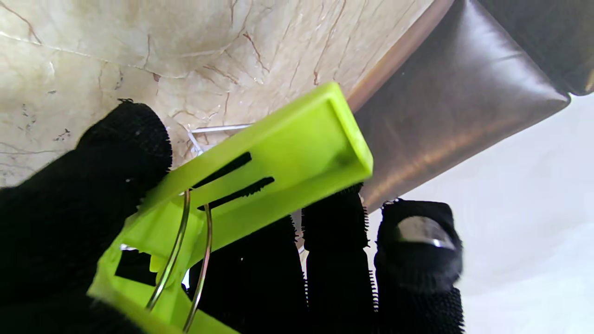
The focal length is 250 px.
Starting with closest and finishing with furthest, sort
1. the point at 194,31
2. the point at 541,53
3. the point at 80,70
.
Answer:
the point at 80,70
the point at 194,31
the point at 541,53

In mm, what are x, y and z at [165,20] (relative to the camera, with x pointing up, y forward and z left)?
(95, 153, 75)

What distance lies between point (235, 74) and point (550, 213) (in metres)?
0.419

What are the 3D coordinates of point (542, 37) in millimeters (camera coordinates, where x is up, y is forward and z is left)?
(164, 295, -301)

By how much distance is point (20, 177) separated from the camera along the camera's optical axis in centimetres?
19.0

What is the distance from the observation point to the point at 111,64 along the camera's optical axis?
0.518 ft

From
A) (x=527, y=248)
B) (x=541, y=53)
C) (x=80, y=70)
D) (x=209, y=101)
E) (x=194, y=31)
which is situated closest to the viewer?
(x=80, y=70)

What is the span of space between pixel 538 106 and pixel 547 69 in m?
0.043

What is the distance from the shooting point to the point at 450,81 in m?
0.371

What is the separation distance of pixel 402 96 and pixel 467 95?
9.4 cm

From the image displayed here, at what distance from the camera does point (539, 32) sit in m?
0.296

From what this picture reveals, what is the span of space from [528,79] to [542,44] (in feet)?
0.130

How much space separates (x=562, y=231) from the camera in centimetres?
31.5

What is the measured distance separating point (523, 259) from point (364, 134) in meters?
0.302

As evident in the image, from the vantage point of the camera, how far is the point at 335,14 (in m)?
0.252

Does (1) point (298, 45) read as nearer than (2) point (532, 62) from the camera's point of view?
Yes

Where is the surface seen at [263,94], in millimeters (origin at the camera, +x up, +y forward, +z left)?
(97, 305, 32)

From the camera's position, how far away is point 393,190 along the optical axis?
0.471 metres

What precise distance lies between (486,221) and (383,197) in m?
0.162

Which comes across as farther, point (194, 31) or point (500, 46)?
point (500, 46)

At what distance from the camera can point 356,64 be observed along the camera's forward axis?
390 mm

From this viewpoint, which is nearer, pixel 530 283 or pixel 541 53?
pixel 541 53

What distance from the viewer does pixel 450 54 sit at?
0.365 m
